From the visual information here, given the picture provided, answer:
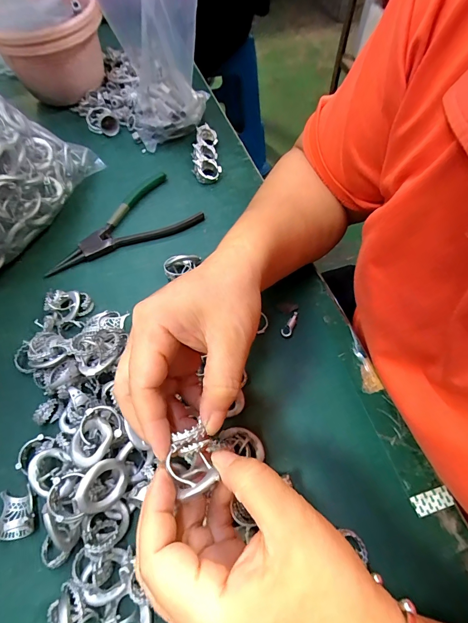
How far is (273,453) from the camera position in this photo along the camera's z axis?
0.253m

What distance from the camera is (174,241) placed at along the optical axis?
1.173ft

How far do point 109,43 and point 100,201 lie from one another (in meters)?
0.268

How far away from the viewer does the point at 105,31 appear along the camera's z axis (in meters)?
0.441

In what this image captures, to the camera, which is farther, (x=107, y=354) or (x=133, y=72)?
(x=133, y=72)

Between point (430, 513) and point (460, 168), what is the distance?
22.4 cm

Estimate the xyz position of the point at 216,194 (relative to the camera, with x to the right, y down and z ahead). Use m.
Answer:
(-0.021, -0.137, 0.385)

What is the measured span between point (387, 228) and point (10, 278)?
1.146ft

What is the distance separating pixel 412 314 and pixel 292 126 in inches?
57.15

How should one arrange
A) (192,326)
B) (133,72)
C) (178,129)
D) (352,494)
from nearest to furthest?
(192,326), (352,494), (178,129), (133,72)

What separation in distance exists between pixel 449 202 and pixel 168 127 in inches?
13.39

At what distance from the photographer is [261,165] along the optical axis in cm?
132.4

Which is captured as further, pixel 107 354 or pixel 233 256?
pixel 107 354

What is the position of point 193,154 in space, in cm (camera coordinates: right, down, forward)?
(-4.9, -19.1, 40.0)

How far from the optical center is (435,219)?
0.189 m

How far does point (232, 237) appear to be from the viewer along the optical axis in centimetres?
23.0

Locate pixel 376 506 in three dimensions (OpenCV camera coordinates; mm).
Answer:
(101, 138, 234)

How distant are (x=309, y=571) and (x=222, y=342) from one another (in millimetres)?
106

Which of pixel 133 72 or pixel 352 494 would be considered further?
pixel 133 72

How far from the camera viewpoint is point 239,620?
0.122 meters

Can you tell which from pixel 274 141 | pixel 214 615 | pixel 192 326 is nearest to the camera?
pixel 214 615

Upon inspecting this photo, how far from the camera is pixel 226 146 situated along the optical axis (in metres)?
0.417

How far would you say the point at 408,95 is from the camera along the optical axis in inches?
7.12
